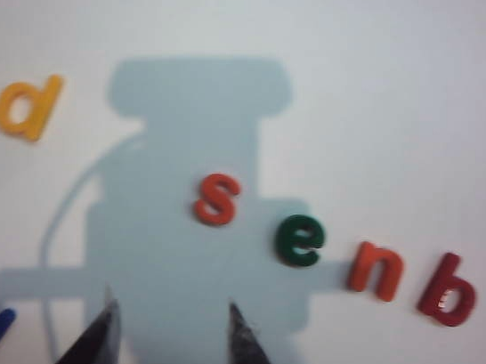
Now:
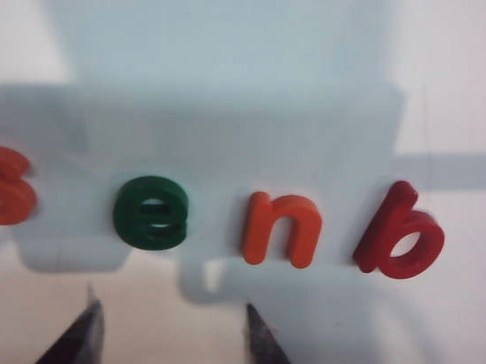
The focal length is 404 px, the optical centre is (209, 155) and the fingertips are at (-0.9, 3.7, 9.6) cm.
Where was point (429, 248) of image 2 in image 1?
[467, 303]
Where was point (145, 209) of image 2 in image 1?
[296, 238]
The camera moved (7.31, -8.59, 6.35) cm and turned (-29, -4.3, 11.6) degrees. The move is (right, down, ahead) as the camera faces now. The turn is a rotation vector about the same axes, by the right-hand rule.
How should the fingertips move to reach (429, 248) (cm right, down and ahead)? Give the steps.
Match in image 1: (467, 303)
Lens distortion: small
Corrected for the turn = (467, 303) rotated by (29, 4.3, -11.6) degrees = (511, 36)
Parallax in y = 36 - 248 = -212 px
Pixels from centre = 36 - 155 = -119 px
Depth = (focal length × move down - pixels from centre × move ahead) / parallax = (404 × (-8.59) - (-119) × 6.35) / (-212) = (-3470.36 - (-755.65)) / (-212) = -2714.71 / (-212) = 12.8 cm
Right of the camera = (x - centre x) × depth / focal length = (429 - 209) × 12.8 / 404 = 7.0 cm
Down from the camera = (y - centre y) × depth / focal length = (248 - 155) × 12.8 / 404 = 2.9 cm
Offset = (right, down, depth) - fingertips = (7.0, 2.9, 12.8) - (-0.9, 3.7, 9.6) = (7.9, -0.8, 3.2) cm
Would the fingertips close on that exact spot? no
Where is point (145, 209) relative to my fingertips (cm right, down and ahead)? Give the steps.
Match in image 1: (296, 238)
Lens distortion: small
Corrected for the turn = (296, 238) rotated by (29, 4.3, -11.6) degrees = (327, 5)
Parallax in y = 5 - 209 = -204 px
Pixels from centre = 5 - 155 = -150 px
Depth = (focal length × move down - pixels from centre × move ahead) / parallax = (404 × (-8.59) - (-150) × 6.35) / (-204) = (-3470.36 - (-952.5)) / (-204) = -2517.86 / (-204) = 12.3 cm
Right of the camera = (x - centre x) × depth / focal length = (145 - 209) × 12.3 / 404 = -1.9 cm
Down from the camera = (y - centre y) × depth / focal length = (209 - 155) × 12.3 / 404 = 1.6 cm
Offset = (right, down, depth) - fingertips = (-1.9, 1.6, 12.3) - (-0.9, 3.7, 9.6) = (-1.0, -2.1, 2.7) cm
Would the fingertips close on that exact spot? no
